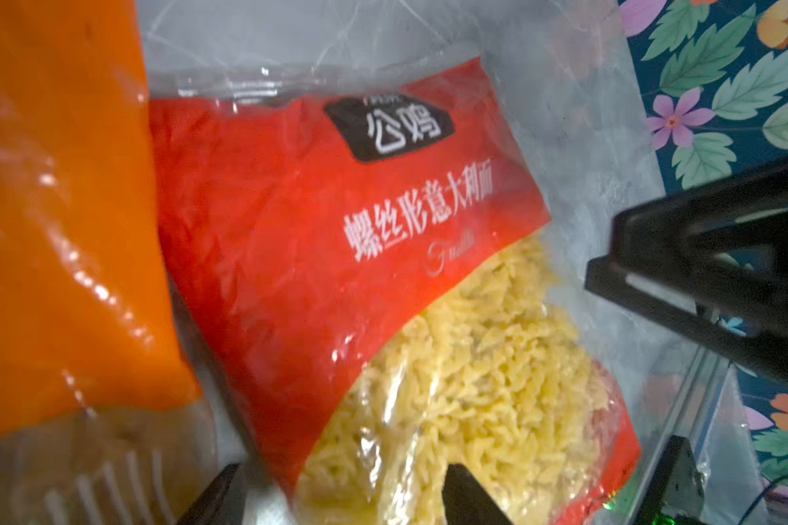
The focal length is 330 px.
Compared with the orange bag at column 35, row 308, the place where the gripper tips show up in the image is lower.
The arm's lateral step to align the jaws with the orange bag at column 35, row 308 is 6.2 cm left.
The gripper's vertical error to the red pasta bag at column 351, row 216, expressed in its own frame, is 6.2 cm up.
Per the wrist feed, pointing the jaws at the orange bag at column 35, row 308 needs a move up.
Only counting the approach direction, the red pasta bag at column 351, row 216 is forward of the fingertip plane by 3.9 cm.
